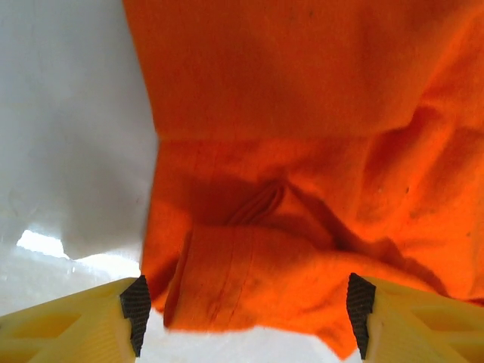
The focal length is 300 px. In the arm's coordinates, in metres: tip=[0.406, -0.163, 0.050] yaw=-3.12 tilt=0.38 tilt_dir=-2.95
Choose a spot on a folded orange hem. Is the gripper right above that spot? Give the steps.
Folded orange hem: at (249, 280)
Where the gripper would land: (244, 287)
Error right in the picture ≈ 0.002 m
Error up in the picture ≈ 0.002 m
Picture right, in the arm's axes = (cos(yaw), sin(yaw)) = (cos(-3.12), sin(-3.12)) = (-1.000, -0.022)
Picture up, in the arm's axes = (-sin(yaw), cos(yaw)) = (0.022, -1.000)
Move = error right × picture right + error up × picture up = 0.002 × (-1.000, -0.022) + 0.002 × (0.022, -1.000) = (-0.002, -0.002) m
Target = tip + move = (0.406, -0.163) + (-0.002, -0.002) = (0.404, -0.165) m
Distance to move = √((-0.002)² + (-0.002)²) = 0.003 m
Lined up (within 0.02 m)? 0.003 < 0.02, so yes
